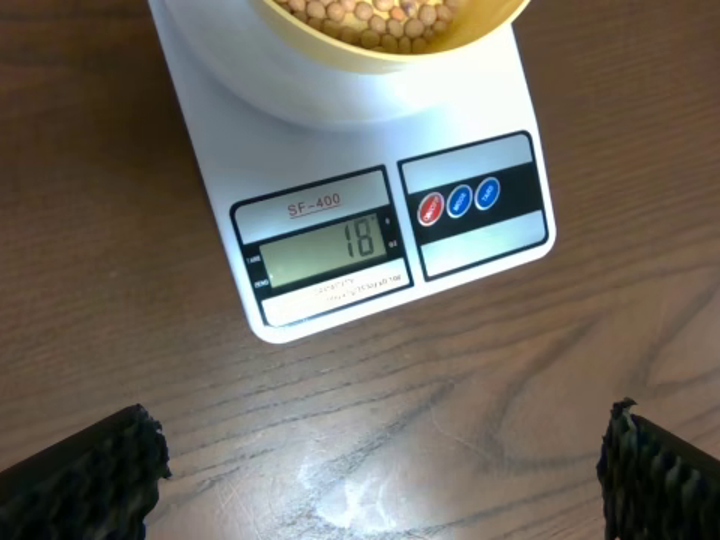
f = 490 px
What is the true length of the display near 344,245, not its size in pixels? ~0.051 meters
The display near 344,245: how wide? ~0.018 meters
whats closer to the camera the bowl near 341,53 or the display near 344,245 The bowl
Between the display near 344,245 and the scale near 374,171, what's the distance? ~0.034 meters
